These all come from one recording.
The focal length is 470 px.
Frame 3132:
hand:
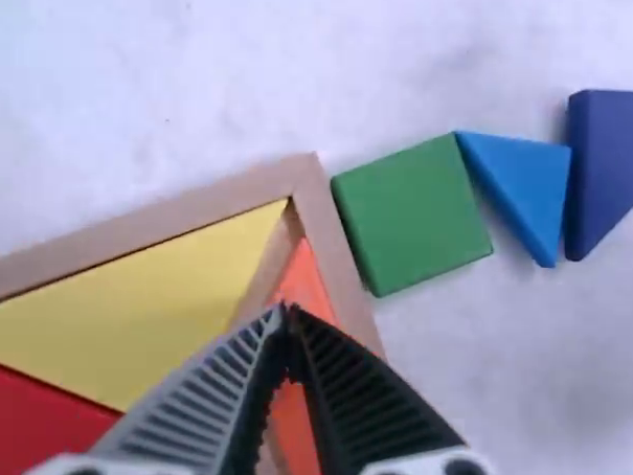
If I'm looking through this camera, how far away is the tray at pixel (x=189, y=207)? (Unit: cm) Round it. Approx. 12 centimetres
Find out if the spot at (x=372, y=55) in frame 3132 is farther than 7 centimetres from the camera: Yes
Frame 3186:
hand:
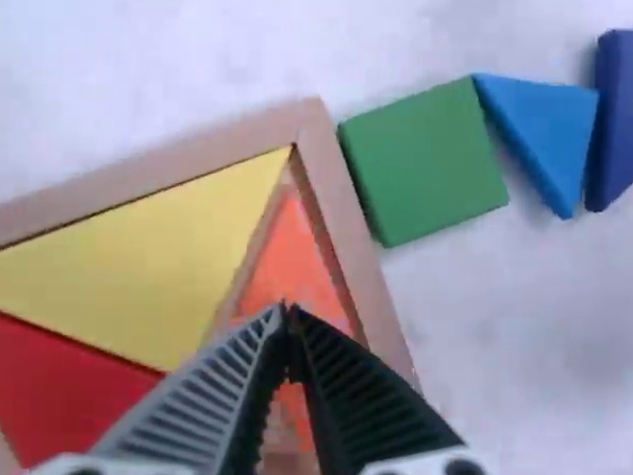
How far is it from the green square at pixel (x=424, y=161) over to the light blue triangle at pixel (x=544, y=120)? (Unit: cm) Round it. Approx. 3 centimetres
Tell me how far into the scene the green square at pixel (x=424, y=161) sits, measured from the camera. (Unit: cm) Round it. Approx. 12 centimetres
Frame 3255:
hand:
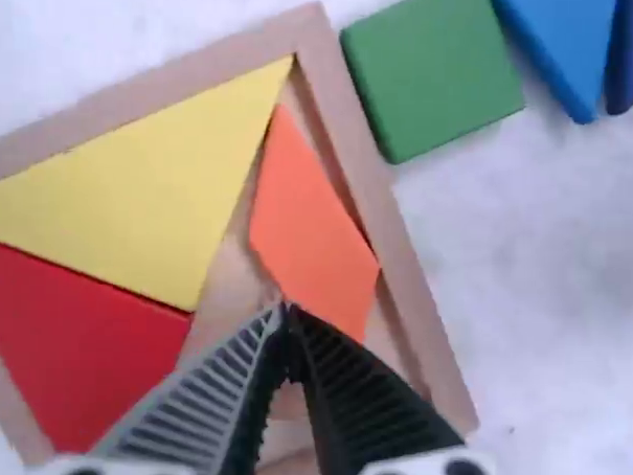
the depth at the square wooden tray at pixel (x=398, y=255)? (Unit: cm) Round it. Approx. 12 centimetres
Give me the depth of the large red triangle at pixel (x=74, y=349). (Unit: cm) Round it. Approx. 12 centimetres
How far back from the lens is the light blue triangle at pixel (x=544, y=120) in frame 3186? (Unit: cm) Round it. Approx. 12 centimetres
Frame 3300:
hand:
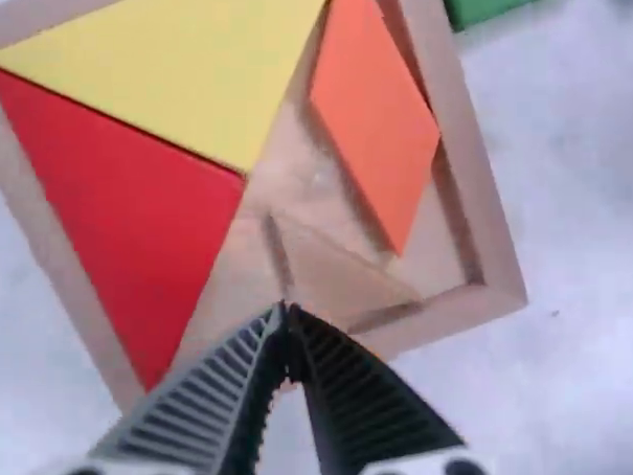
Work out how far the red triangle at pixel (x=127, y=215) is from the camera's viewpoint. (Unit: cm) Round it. Approx. 12 centimetres
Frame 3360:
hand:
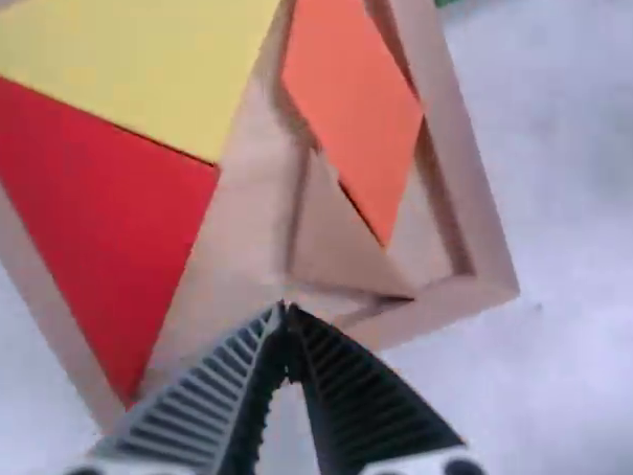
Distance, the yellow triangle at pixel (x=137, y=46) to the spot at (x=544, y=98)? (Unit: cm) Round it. Approx. 10 centimetres
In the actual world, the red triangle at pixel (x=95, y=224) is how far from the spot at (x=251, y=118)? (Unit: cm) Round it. Approx. 5 centimetres
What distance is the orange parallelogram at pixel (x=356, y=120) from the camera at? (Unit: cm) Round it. Approx. 11 centimetres
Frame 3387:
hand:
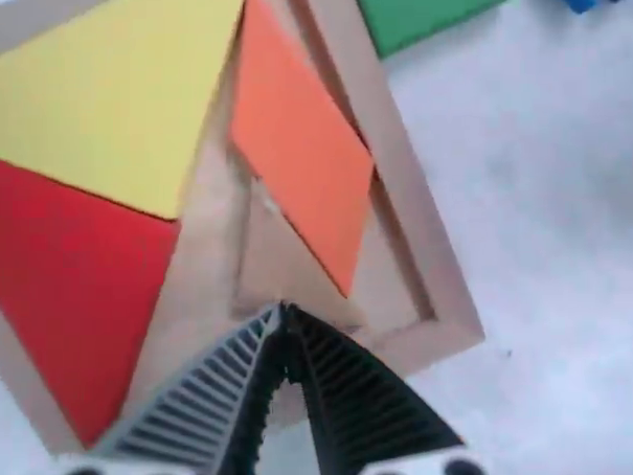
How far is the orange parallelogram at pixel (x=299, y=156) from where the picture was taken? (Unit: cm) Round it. Approx. 11 centimetres
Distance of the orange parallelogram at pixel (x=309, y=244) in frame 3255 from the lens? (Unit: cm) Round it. Approx. 12 centimetres
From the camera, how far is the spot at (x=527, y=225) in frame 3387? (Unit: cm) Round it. Approx. 12 centimetres
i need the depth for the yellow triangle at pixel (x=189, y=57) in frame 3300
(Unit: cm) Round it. Approx. 11 centimetres
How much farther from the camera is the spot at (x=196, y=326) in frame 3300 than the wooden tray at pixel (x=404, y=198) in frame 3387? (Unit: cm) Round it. 2 centimetres
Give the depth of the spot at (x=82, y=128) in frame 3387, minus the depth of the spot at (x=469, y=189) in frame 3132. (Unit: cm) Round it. -2 centimetres
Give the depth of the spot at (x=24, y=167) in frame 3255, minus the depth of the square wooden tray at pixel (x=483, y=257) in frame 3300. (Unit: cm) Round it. -2 centimetres
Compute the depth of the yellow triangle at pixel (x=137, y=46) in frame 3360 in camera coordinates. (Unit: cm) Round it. Approx. 10 centimetres
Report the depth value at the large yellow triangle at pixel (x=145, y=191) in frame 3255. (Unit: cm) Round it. Approx. 11 centimetres
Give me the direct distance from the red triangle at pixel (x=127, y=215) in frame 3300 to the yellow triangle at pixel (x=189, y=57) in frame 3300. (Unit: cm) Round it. Approx. 4 centimetres
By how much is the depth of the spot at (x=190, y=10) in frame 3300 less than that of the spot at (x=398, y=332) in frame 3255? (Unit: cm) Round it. 2 centimetres
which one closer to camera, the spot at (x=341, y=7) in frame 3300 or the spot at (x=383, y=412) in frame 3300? The spot at (x=383, y=412) in frame 3300
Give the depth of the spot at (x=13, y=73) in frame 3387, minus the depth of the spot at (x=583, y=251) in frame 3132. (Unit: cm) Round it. -3 centimetres
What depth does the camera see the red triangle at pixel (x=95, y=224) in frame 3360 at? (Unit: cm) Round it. Approx. 11 centimetres
